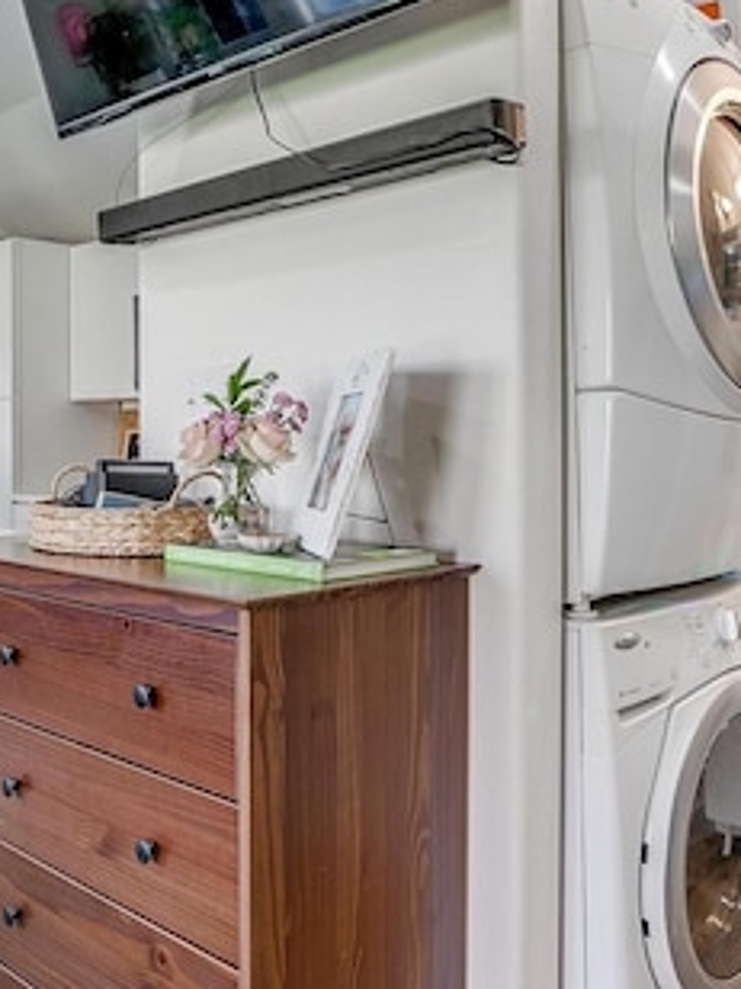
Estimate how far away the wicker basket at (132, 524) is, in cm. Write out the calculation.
Edge pixels: (27, 540), (205, 509)
Physical span ~ 26.3 cm
Apparent span = sqrt((205 - 27)**2 + (540 - 509)**2) = 181 px
Focal length ~ 1000 px
Depth = focal length * physical span / apparent span = 1000 * 26.3 / 181 = 145.3 cm
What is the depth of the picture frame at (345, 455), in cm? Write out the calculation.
Edge pixels: (375, 350), (306, 553)
Physical span ~ 29.0 cm
Apparent span = sqrt((375 - 306)**2 + (553 - 350)**2) = 214 px
Depth = focal length * physical span / apparent span = 1000 * 29.0 / 214 = 135.5 cm
